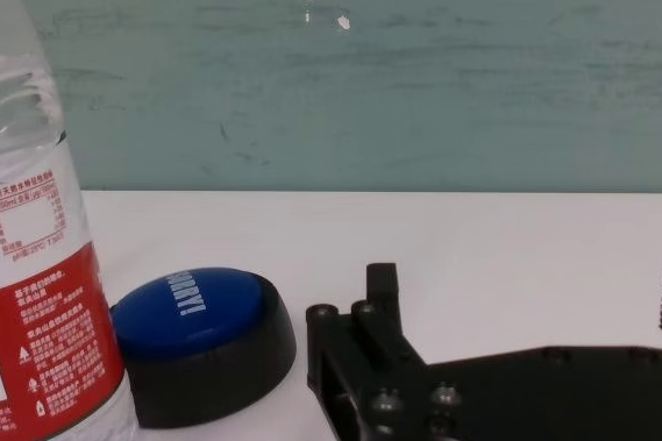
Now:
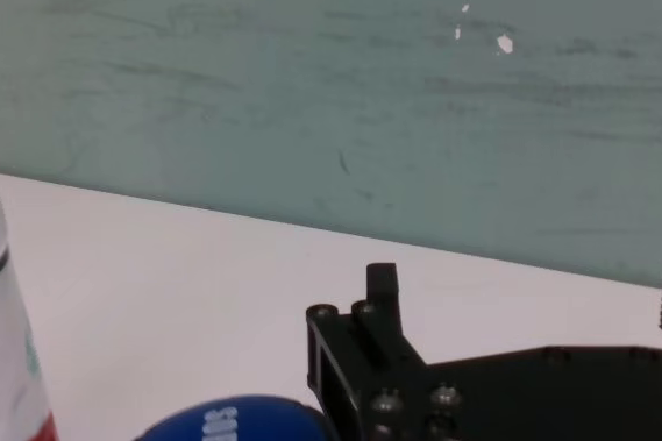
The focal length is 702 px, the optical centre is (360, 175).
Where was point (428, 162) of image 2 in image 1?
[294, 122]
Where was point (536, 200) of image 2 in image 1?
[379, 141]
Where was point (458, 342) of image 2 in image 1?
[333, 243]
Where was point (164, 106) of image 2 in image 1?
hidden
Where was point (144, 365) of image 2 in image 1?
hidden
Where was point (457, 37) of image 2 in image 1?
[307, 20]
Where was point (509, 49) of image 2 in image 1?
[347, 26]
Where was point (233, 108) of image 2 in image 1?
[120, 97]
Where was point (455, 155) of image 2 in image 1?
[315, 113]
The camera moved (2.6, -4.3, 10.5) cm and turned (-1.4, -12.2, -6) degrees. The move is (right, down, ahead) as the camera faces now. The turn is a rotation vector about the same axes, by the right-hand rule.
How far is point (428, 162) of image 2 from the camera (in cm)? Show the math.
In image 1: (294, 122)
Lens distortion: small
With the camera's turn undone = (294, 122) rotated by (1.4, 12.2, 6) degrees = (451, 106)
Disparity in y = 106 - 162 = -56 px
Pixels from centre = 106 - 175 = -69 px
Depth = (focal length * move down - pixels from centre * move ahead) / disparity = (702 * (-4.3) - (-69) * 10.5) / (-56) = (-3018.6 - (-724.5)) / (-56) = -2294.1 / (-56) = 41.0 cm
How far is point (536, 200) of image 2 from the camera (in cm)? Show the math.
In image 1: (379, 141)
Lens distortion: small
With the camera's turn undone = (379, 141) rotated by (1.4, 12.2, 6) degrees = (536, 133)
Disparity in y = 133 - 200 = -67 px
Pixels from centre = 133 - 175 = -42 px
Depth = (focal length * move down - pixels from centre * move ahead) / disparity = (702 * (-4.3) - (-42) * 10.5) / (-67) = (-3018.6 - (-441)) / (-67) = -2577.6 / (-67) = 38.5 cm
